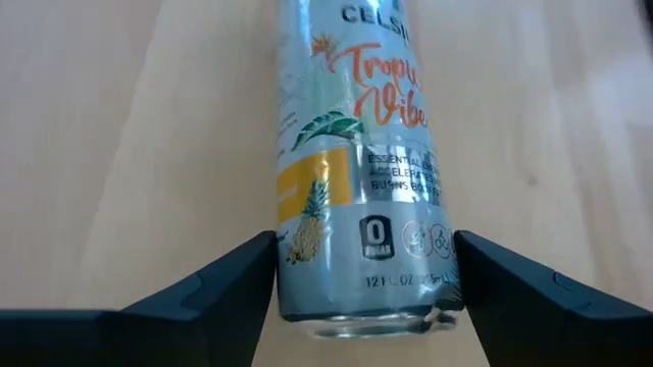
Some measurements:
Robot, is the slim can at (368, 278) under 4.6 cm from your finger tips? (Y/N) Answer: Y
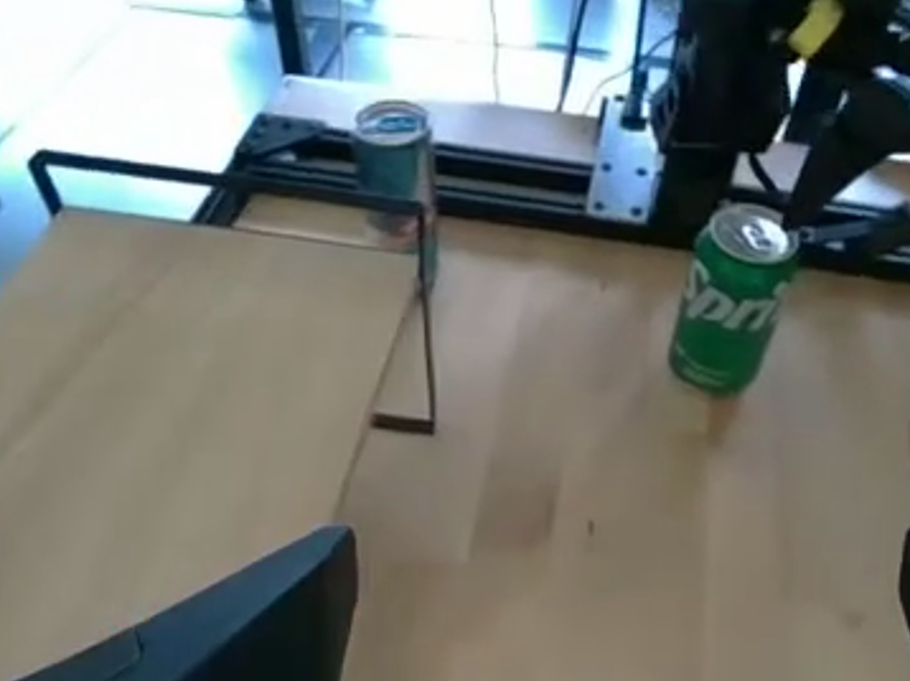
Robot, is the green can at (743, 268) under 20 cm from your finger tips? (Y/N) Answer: N
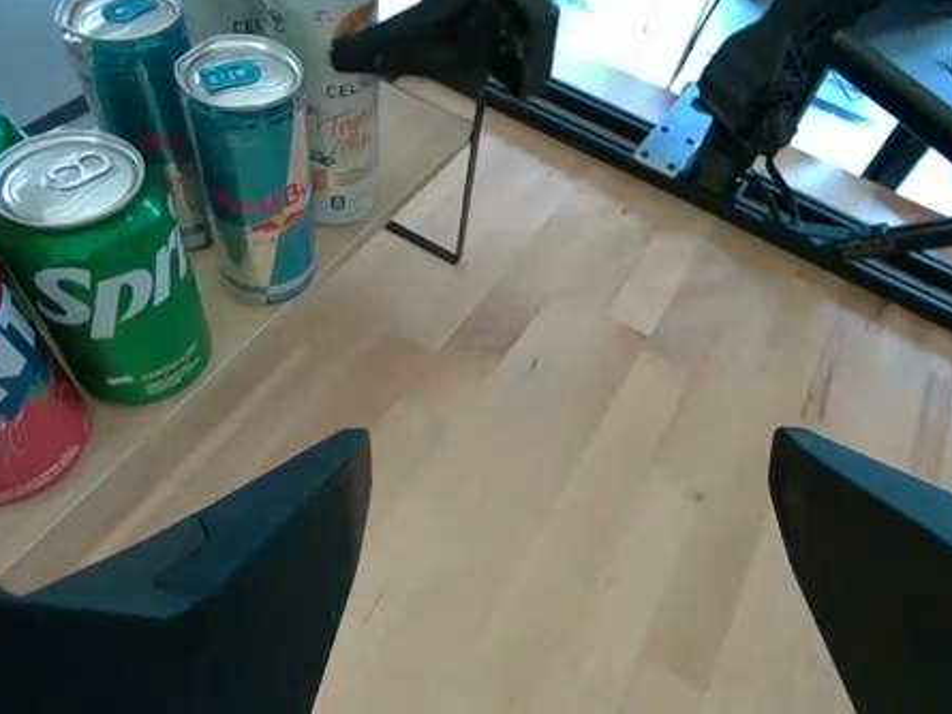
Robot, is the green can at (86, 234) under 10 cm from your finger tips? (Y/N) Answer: N
